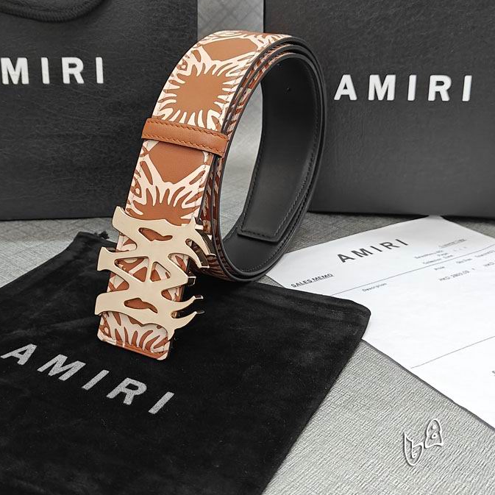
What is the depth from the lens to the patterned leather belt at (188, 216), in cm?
38.0
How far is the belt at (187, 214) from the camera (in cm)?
38.0
